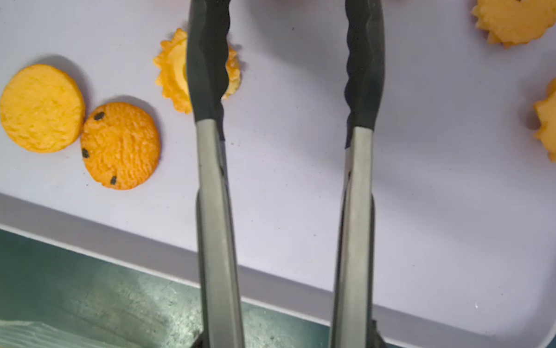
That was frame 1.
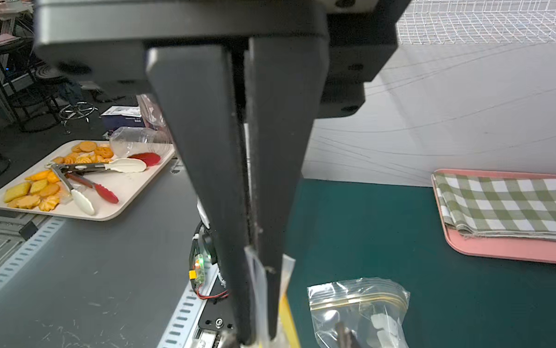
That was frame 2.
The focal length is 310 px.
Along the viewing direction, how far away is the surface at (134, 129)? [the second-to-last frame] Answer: about 16.4 centimeters
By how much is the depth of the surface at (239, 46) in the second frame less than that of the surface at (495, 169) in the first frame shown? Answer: 8.5 centimeters
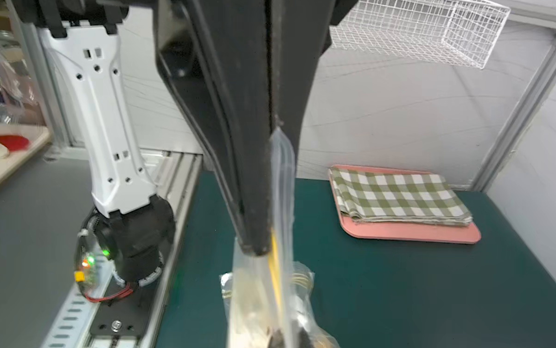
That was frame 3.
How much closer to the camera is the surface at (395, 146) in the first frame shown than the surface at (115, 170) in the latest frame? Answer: 20.4 centimeters
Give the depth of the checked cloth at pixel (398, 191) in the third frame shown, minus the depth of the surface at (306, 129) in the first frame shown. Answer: 59.0 centimeters
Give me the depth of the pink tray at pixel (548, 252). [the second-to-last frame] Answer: about 52.4 centimeters
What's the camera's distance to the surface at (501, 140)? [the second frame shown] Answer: about 63.5 centimeters
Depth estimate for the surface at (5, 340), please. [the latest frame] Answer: about 40.2 centimeters
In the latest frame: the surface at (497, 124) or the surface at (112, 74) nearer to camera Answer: the surface at (112, 74)
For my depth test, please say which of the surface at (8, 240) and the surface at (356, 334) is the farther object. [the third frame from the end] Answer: the surface at (8, 240)
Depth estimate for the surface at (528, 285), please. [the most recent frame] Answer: about 60.6 centimeters
